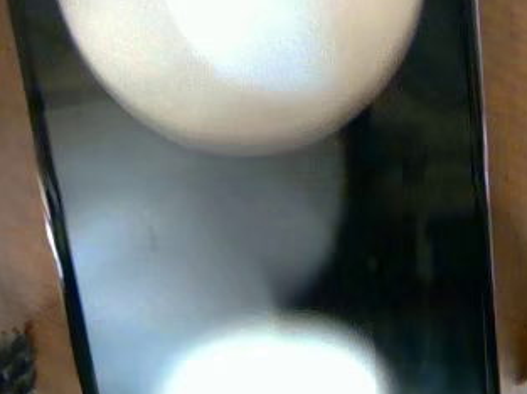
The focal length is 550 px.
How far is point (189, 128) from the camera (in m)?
0.084
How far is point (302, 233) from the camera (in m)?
0.087
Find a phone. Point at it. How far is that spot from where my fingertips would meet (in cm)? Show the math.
Where the fingertips would meet: pixel (290, 373), depth ≈ 9.5 cm
Phone: pixel (330, 231), depth ≈ 8.8 cm
Forward = object depth - fingertip depth = 8.8 - 9.5 = -0.7 cm
Right of the fingertips ≈ 0.7 cm
Down from the fingertips ≈ -2.5 cm
Distance = sqrt(forward^2 + right^2 + down^2) = sqrt((-0.7)^2 + 0.7^2 + (-2.5)^2) = 2.7 cm
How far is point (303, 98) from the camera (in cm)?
8.4
